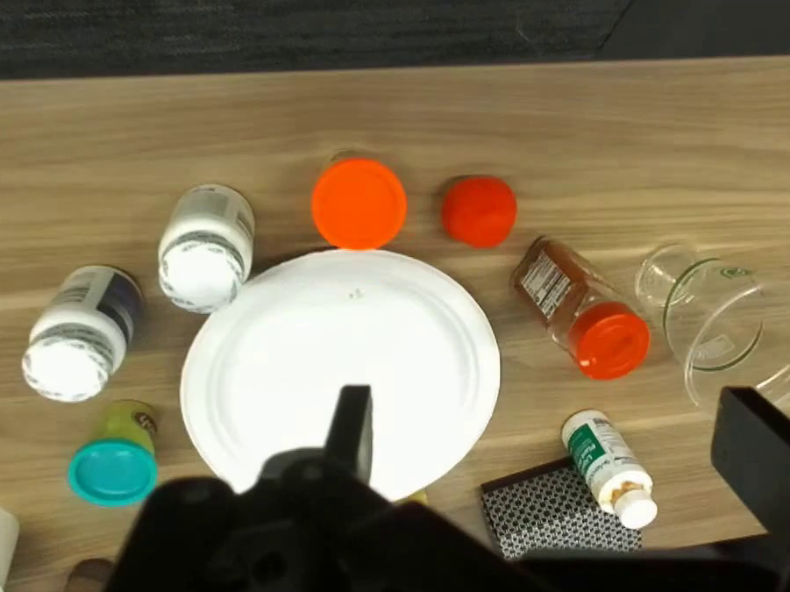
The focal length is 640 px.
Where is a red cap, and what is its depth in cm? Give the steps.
Position in the image: (610, 336)
Edges: (580, 369), (635, 314)
Span in pixels = sqrt((635 - 580)^2 + (369 - 314)^2) = 78 px
True span: about 4.2 cm
Distance from the camera = focal length * true span / span in pixels = 640 * 4.2 / 78 = 34.5 cm
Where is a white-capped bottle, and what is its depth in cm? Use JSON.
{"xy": [205, 251], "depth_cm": 31.0}
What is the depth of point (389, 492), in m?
0.499
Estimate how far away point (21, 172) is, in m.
0.354
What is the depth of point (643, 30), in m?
1.108
